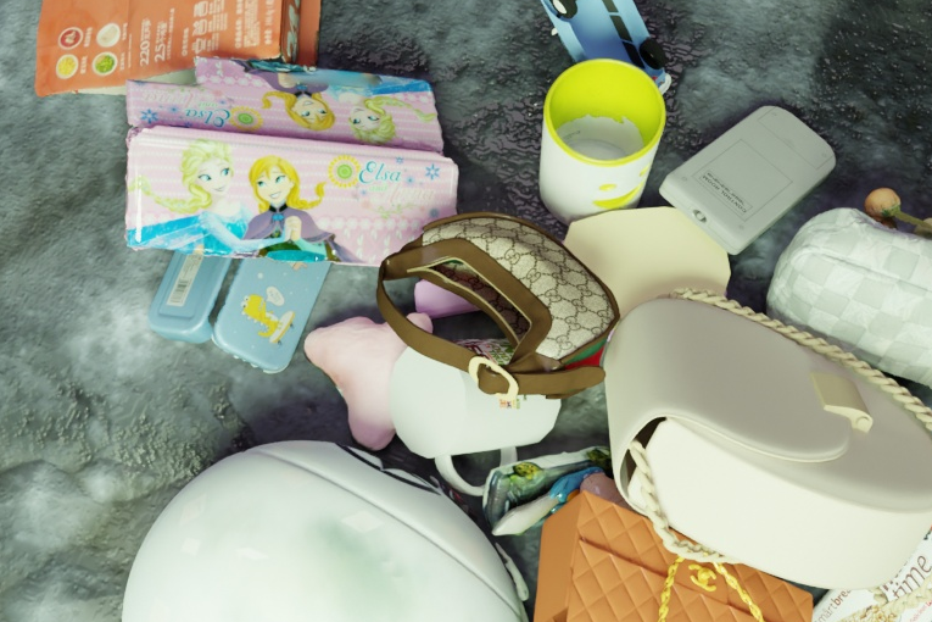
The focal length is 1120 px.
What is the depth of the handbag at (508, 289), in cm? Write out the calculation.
Edge pixels: (378, 304), (618, 306)
Actual size parallel to the image plane ≈ 15.4 cm
Apparent size = √((618 - 378)² + (306 - 304)²) = 240 px
Depth = focal length × actual size / apparent size = 1120 × 15.4 / 240 = 71.9 cm
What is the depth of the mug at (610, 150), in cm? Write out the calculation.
Edge pixels: (596, 59), (596, 215)
Actual size parallel to the image plane ≈ 11.2 cm
Apparent size = 215 - 59 = 156 px
Depth = focal length × actual size / apparent size = 1120 × 11.2 / 156 = 80.4 cm
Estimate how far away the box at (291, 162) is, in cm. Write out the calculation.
Edge pixels: (128, 151), (457, 172)
Actual size parallel to the image plane ≈ 23.0 cm
Apparent size = √((457 - 128)² + (172 - 151)²) = 330 px
Depth = focal length × actual size / apparent size = 1120 × 23.0 / 330 = 78.1 cm
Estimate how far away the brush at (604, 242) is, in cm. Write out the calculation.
Edge pixels: (415, 311), (725, 249)
Actual size parallel to the image plane ≈ 22.9 cm
Apparent size = √((725 - 415)² + (311 - 249)²) = 316 px
Depth = focal length × actual size / apparent size = 1120 × 22.9 / 316 = 81.2 cm
